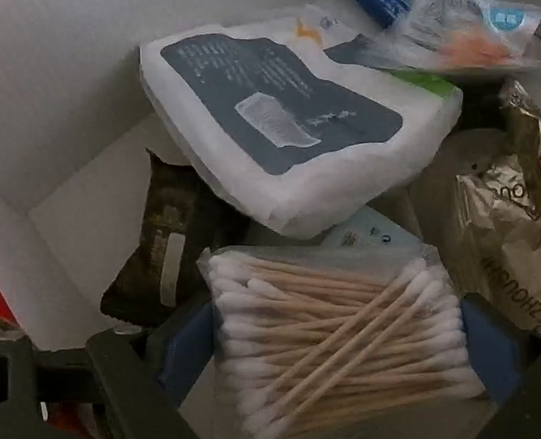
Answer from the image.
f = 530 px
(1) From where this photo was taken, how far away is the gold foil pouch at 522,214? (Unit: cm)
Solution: 18.1 cm.
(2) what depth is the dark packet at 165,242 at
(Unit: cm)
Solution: 20.6 cm.
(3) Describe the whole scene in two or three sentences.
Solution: A gripper is holding a clear bag of cotton swabs with wooden sticks over a pale container. Behind the bag are a white package with a dark grey label, a dark brown packet and a crinkled gold foil wrapper. Part of a clear plastic package shows at the top right.
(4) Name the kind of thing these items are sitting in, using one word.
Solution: Container
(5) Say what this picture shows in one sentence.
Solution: A gripper's two fingers are on either side of a clear bag of cotton swabs, with several other packaged items behind it.
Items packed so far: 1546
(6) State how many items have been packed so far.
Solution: So far, 1546 items have been packed.
